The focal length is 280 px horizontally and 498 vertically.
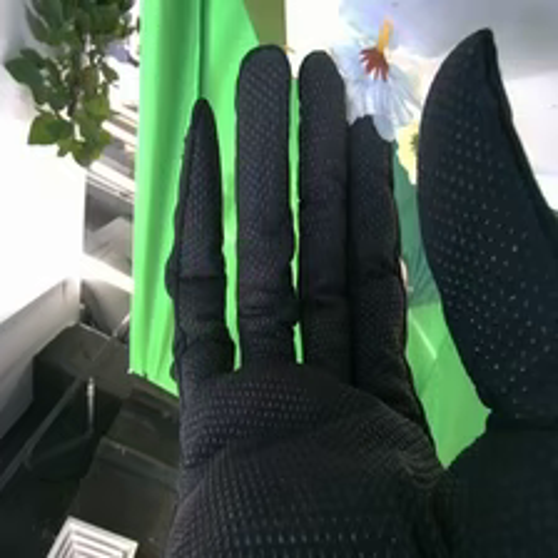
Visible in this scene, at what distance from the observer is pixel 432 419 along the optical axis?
1.425 metres

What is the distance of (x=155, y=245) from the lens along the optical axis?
1.373 metres

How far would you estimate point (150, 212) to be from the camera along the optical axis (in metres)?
1.340

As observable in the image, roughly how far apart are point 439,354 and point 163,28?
5.001ft

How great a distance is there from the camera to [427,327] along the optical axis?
53.61 inches

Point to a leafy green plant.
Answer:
(66, 78)

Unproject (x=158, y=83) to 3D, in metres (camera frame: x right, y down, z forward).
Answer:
(-0.544, -0.480, 1.232)

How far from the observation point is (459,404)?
140.5 cm

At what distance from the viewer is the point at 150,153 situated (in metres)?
1.287

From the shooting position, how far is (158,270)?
4.625ft

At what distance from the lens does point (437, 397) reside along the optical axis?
1407 millimetres

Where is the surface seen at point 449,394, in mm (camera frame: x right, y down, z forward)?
(841, 332, 1400)
